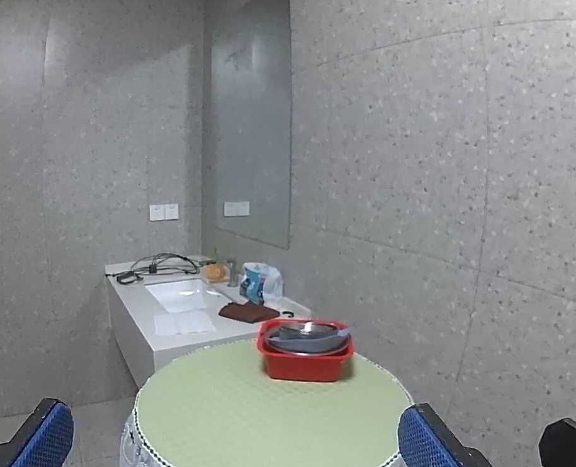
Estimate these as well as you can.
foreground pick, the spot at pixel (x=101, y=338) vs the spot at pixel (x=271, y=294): spot at pixel (x=271, y=294)
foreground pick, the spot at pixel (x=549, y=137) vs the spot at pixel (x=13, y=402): spot at pixel (x=549, y=137)
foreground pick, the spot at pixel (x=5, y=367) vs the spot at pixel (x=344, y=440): spot at pixel (x=344, y=440)
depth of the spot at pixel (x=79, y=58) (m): 1.96
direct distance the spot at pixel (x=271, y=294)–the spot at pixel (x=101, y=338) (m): 1.23
